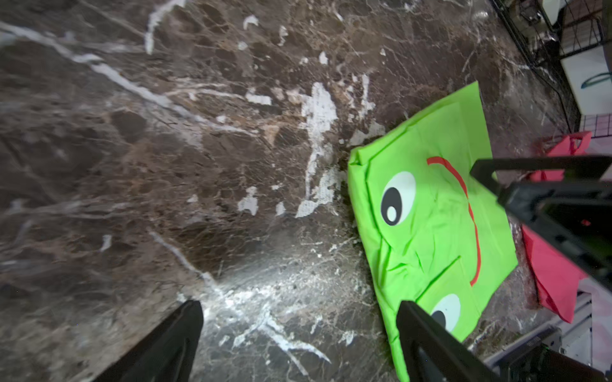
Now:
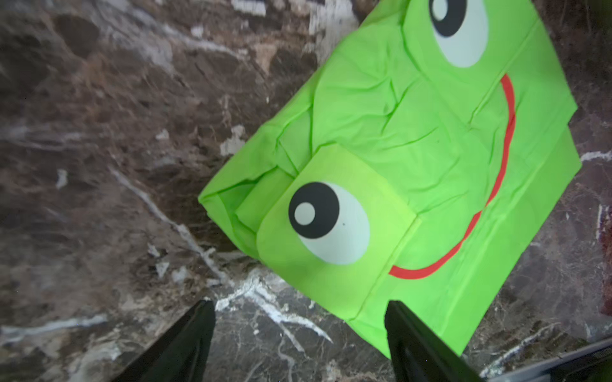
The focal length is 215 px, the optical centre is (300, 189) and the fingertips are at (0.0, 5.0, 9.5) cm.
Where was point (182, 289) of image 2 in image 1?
[205, 331]
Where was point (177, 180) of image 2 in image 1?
[203, 234]
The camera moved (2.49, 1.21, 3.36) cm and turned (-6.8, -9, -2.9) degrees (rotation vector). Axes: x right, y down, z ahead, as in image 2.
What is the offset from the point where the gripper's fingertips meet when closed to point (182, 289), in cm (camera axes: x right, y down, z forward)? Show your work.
In image 1: (205, 331)
Lens distortion: small
Without the rotation = (205, 331) rotated by (6.8, 9, 2.9) degrees = (242, 287)
Disparity in x = 242 − 182 = 60 px
Pixels from centre = 242 − 300 = -58 px
Depth = (focal length × move right − pixels from centre × move ahead) / disparity = (215 × 2.49 − (-58) × 3.36) / 60 = (535.35 − (-194.88)) / 60 = 730.23 / 60 = 12.2 cm
Right of the camera ≈ -6.8 cm
Down from the camera ≈ 5.3 cm
From the fingertips = (right, down, depth) − fingertips = (-6.8, 5.3, 12.2) − (0.0, 5.0, 9.5) = (-6.8, 0.3, 2.7) cm
Between the fingers? no
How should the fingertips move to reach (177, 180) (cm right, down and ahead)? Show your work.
In image 1: (203, 234)
Lens distortion: small
Without the rotation = (203, 234) rotated by (6.8, 9, 2.9) degrees = (241, 202)
Disparity in x = 241 − 177 = 64 px
Pixels from centre = 241 − 300 = -59 px
Depth = (focal length × move right − pixels from centre × move ahead) / disparity = (215 × 2.49 − (-59) × 3.36) / 64 = (535.35 − (-198.24)) / 64 = 733.59 / 64 = 11.5 cm
Right of the camera = (x − centre x) × depth / focal length = (177 − 300) × 11.5 / 215 = -6.6 cm
Down from the camera = (y − centre y) × depth / focal length = (180 − 189) × 11.5 / 215 = -0.5 cm
From the fingertips = (right, down, depth) − fingertips = (-6.6, -0.5, 11.5) − (0.0, 5.0, 9.5) = (-6.6, -5.5, 2.0) cm
Between the fingers? no
